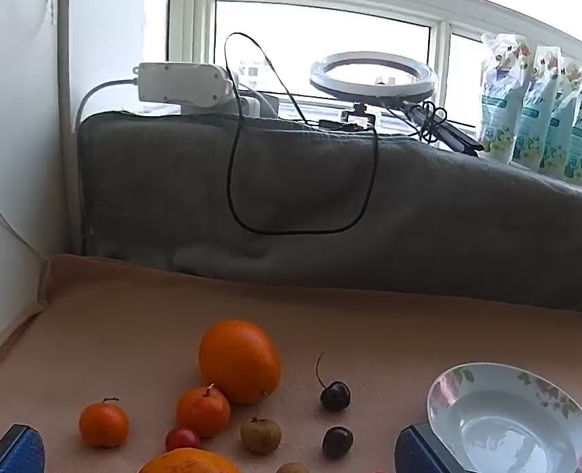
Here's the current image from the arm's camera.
**Question:** Give the depth of the spot at <404, 421> relative to the camera. (Unit: cm) Return JSON.
**Answer:** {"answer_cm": 32.7}

**Question:** How much deeper does the spot at <536, 94> sit in the image than the spot at <290, 220> (cm)? Return JSON.
**Answer:** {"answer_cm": 14.0}

**Question:** Tell me which of the spot at <77, 450> and the spot at <116, 315> sits nearer to the lens. Return JSON.
**Answer:** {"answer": "spot at <77, 450>"}

**Question:** More than 100 centimetres between the camera and the spot at <137, 213>? Return JSON.
**Answer:** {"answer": false}

